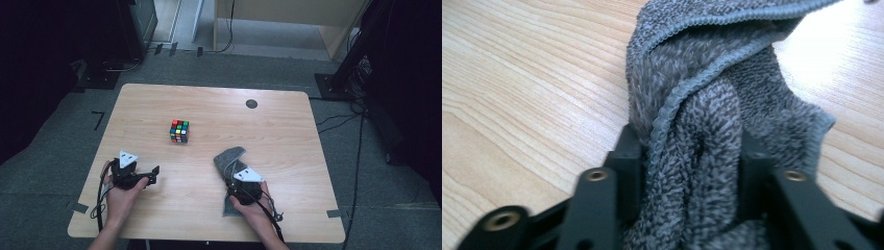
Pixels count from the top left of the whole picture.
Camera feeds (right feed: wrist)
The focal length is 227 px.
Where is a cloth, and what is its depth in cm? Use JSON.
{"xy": [692, 156], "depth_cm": 7.8}
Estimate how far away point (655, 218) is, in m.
0.075
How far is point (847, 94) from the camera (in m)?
0.135
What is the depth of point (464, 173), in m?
0.110
